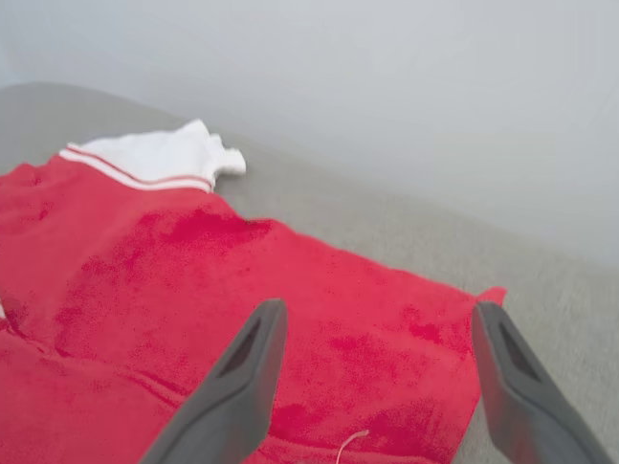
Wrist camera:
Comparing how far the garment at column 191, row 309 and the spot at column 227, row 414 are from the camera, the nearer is the spot at column 227, row 414.
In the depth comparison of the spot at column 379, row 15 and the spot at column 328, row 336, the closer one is the spot at column 328, row 336.
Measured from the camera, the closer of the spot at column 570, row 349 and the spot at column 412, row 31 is the spot at column 570, row 349.
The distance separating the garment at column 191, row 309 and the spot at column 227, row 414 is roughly 0.23 metres.
